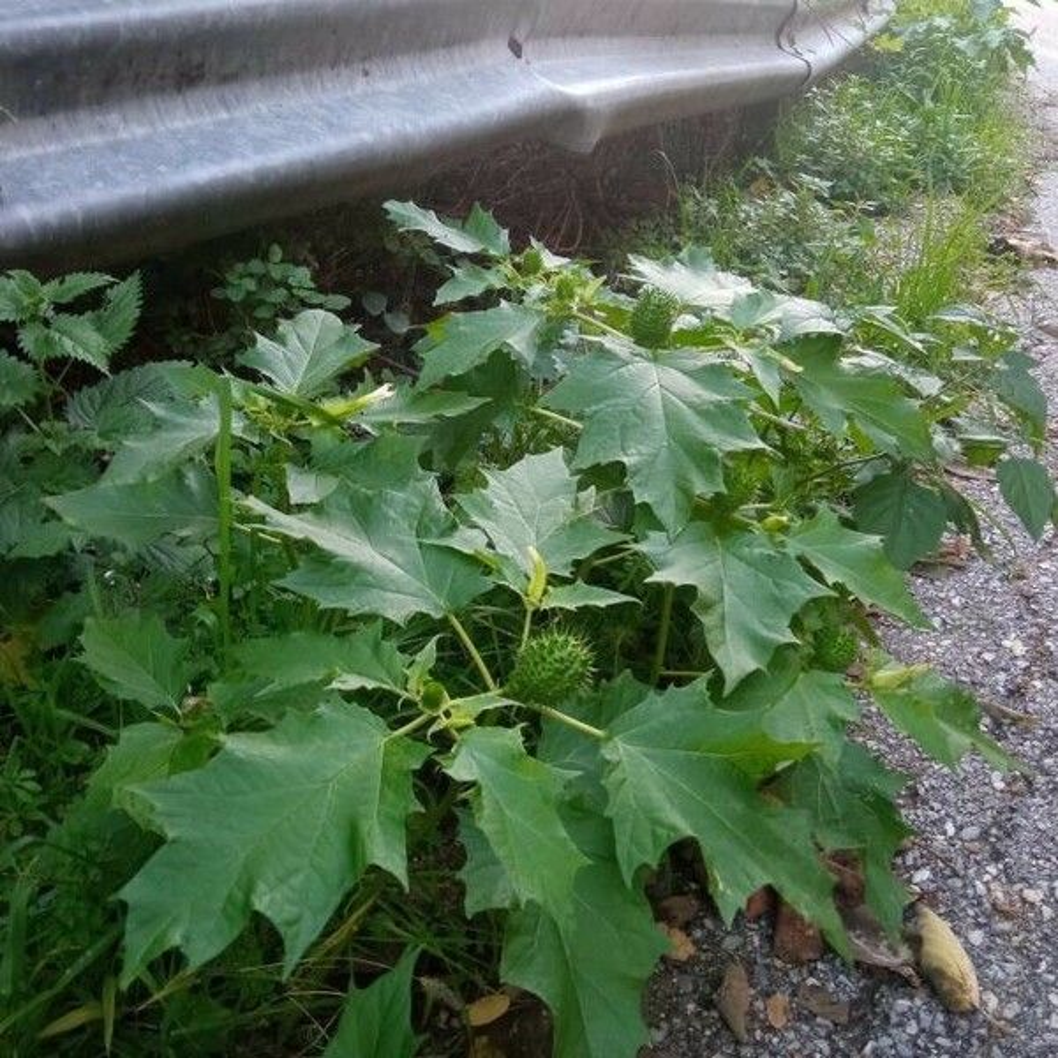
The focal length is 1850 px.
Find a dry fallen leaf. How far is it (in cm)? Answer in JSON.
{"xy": [946, 963], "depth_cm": 98.9}
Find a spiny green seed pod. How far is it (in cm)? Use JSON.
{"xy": [551, 669], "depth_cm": 87.0}
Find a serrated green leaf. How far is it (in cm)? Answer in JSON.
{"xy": [272, 836], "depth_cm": 75.6}
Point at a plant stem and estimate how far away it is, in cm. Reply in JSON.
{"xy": [224, 515], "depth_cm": 94.3}
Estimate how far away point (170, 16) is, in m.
1.153
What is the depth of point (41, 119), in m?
1.104
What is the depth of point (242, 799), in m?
0.760
